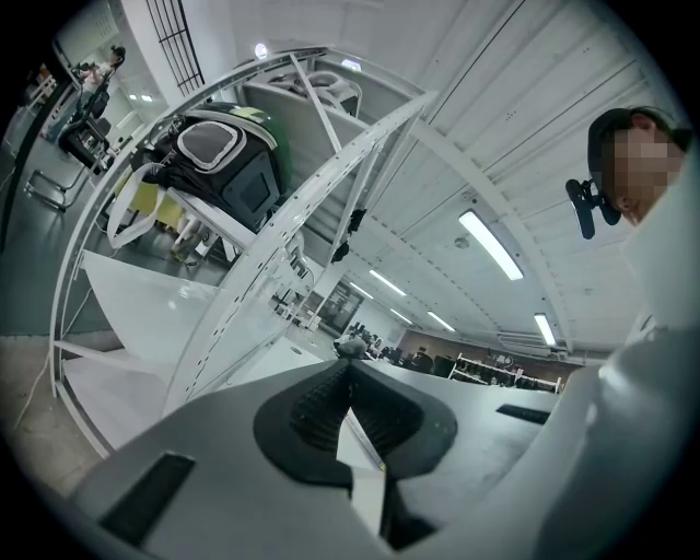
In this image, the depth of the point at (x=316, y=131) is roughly 43.0 centimeters.
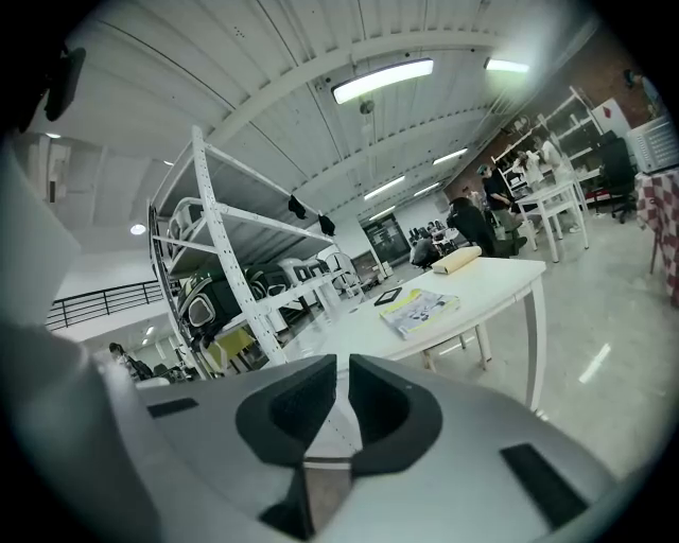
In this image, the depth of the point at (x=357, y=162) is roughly 271.1 centimeters.
